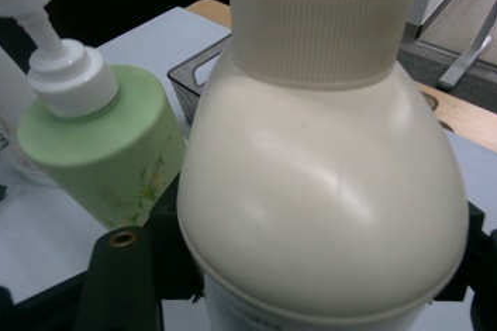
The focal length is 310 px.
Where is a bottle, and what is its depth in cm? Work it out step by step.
Location: (100, 135)
Endpoints: (23, 148), (103, 61)
Apparent span = √((103 − 23)² + (148 − 61)²) = 118 px
Physical span ≈ 6.0 cm
Depth = focal length × physical span / apparent span = 310 × 6.0 / 118 = 15.8 cm
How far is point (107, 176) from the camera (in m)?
0.16
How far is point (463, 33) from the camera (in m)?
1.62
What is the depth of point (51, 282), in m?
0.29
